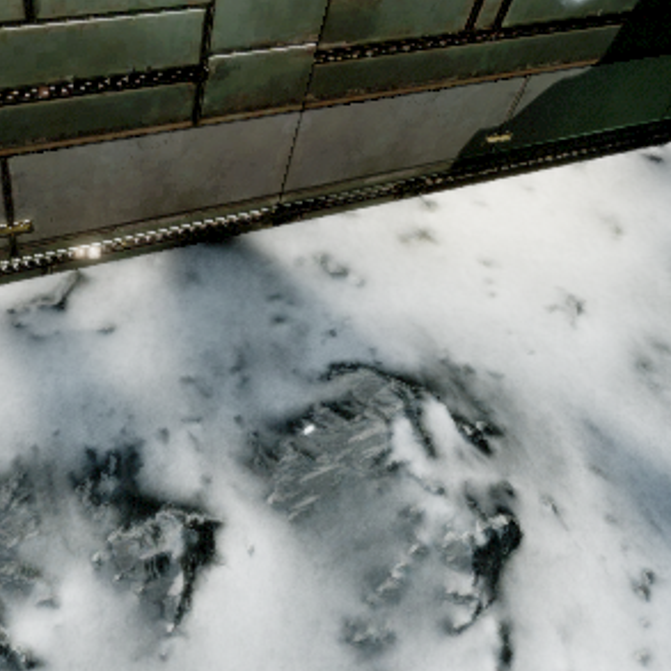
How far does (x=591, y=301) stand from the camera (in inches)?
220

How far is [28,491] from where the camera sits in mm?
3678

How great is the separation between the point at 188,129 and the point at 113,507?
209 cm

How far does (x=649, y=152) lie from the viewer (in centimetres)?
685

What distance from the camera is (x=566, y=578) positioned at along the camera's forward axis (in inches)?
162

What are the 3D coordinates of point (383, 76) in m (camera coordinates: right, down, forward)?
(0.29, -1.62, 4.50)

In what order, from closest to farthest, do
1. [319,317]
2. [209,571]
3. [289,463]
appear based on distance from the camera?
[209,571] < [289,463] < [319,317]

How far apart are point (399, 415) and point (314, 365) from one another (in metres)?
0.79

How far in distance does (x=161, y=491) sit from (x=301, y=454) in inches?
29.1

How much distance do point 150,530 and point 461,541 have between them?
56.7 inches

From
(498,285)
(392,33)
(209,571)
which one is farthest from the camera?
(498,285)

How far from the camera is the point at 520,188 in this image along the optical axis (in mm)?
6146

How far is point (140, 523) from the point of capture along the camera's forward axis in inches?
140

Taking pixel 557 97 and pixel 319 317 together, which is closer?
pixel 319 317

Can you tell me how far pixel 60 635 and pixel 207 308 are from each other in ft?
6.74

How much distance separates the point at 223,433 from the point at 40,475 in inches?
39.0

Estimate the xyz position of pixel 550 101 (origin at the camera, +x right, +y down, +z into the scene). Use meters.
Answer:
(1.56, -1.76, 5.59)

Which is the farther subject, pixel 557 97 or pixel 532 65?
pixel 557 97

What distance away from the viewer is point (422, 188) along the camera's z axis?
571 cm

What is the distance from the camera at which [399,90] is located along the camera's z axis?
4.68 meters

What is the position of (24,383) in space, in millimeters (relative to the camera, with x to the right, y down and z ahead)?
(-1788, 276, 4043)

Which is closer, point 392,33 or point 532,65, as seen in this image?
point 392,33

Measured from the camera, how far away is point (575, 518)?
437cm
